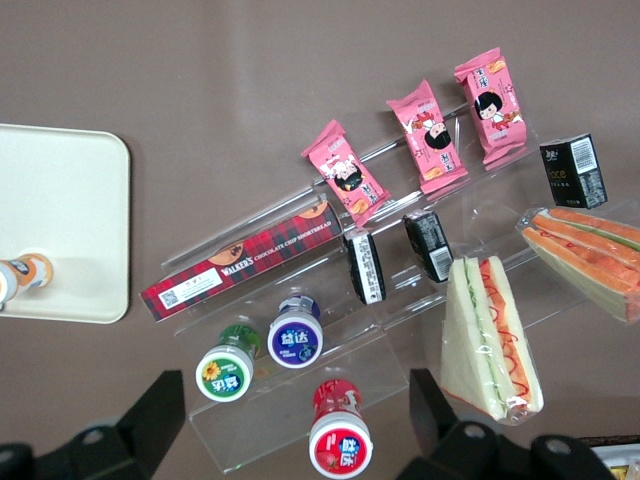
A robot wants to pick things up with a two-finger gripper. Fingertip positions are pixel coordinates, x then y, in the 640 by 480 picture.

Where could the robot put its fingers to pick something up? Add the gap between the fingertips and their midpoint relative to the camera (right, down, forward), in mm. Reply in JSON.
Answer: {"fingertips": [[391, 143], [450, 133]], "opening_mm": 76, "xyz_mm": [122, -129, 486]}

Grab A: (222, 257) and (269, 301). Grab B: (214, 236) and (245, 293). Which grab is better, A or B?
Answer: B

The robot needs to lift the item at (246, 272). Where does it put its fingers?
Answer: [[232, 234], [257, 281]]

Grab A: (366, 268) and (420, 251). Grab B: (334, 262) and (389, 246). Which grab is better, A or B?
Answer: B

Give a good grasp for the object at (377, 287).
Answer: [[340, 268], [386, 257]]

